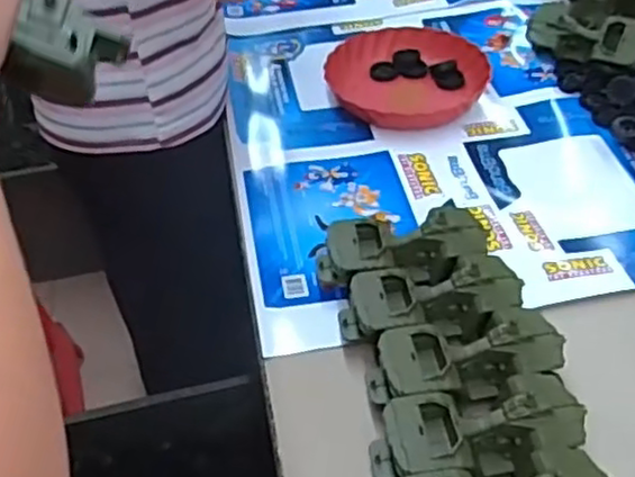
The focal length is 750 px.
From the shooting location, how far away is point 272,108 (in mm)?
1121

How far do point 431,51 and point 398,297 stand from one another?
524mm

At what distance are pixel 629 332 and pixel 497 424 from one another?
23.9 cm

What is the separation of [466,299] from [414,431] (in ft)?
0.556

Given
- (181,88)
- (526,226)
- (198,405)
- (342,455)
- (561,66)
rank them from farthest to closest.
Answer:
1. (198,405)
2. (561,66)
3. (181,88)
4. (526,226)
5. (342,455)

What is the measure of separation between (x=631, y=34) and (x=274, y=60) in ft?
1.783

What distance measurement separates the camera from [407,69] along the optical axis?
3.815ft

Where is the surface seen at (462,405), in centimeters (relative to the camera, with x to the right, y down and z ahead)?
(14.2, 16.3, 73.0)

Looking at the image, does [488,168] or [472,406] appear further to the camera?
[488,168]

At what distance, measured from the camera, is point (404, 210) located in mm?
945

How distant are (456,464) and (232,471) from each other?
71.0 cm

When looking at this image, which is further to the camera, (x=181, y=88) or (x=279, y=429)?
(x=181, y=88)

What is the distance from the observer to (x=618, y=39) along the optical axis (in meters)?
1.096

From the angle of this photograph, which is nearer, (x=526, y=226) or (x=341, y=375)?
(x=341, y=375)

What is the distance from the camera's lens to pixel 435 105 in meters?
1.072

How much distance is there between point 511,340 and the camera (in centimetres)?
70.1

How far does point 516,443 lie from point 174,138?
2.011 feet

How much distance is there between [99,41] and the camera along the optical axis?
49.7cm

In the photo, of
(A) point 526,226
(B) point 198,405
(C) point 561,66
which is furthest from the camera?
(B) point 198,405

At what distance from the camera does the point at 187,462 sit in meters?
1.263

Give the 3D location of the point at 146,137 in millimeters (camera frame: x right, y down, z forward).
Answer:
(-225, -133, 1003)

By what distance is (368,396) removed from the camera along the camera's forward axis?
744mm

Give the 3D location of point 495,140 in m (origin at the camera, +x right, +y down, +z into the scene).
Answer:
(0.247, -0.137, 1.036)
